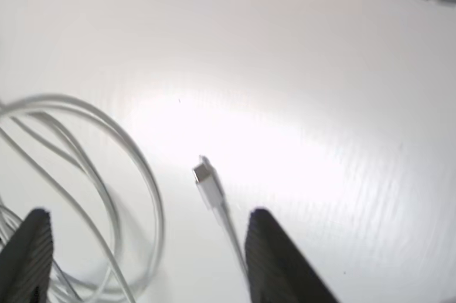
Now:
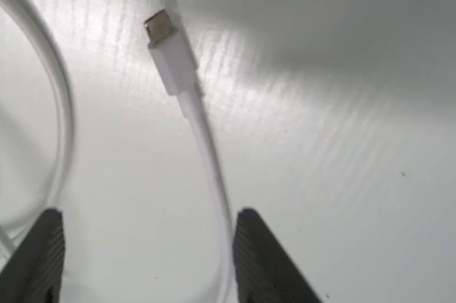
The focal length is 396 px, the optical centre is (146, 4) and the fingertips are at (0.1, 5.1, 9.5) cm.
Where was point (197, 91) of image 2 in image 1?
[224, 209]
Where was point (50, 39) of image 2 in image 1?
[151, 175]
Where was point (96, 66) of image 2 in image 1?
[173, 192]
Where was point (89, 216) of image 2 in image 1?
[174, 287]
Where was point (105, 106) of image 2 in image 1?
[179, 215]
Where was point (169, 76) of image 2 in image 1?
[206, 199]
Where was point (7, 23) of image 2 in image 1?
[131, 164]
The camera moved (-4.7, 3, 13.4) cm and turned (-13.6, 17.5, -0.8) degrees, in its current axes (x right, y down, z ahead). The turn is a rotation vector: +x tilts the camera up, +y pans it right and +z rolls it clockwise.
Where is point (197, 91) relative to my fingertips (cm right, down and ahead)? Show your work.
Same point in image 1: (224, 209)
Lens distortion: small
Corrected for the turn = (224, 209) rotated by (13.6, -17.5, 0.8) degrees = (98, 99)
Disparity in x = 98 - 197 = -99 px
Pixels from centre = 98 - 146 = -48 px
Depth = (focal length * move right - pixels from centre * move ahead) / disparity = (396 * (-4.7) - (-48) * 13.4) / (-99) = (-1861.2 - (-643.2)) / (-99) = -1218 / (-99) = 12.3 cm
Right of the camera ≈ 1.6 cm
Down from the camera ≈ 2.5 cm
Offset = (right, down, depth) - fingertips = (1.6, 2.5, 12.3) - (0.1, 5.1, 9.5) = (1.5, -2.6, 2.8) cm
Would the fingertips close on that exact spot? no
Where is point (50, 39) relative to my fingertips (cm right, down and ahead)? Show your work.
Same point in image 1: (151, 175)
Lens distortion: small, but non-square pixels can throw off triangulation
Depth ≈ 13.1 cm
Right of the camera = (x - centre x) * depth / focal length = (50 - 146) * 13.1 / 396 = -3.2 cm
Down from the camera = (y - centre y) * depth / focal length = (39 - 4) * 13.1 / 396 = 1.2 cm
Offset = (right, down, depth) - fingertips = (-3.2, 1.2, 13.1) - (0.1, 5.1, 9.5) = (-3.3, -3.9, 3.6) cm
Would the fingertips close on that exact spot? no
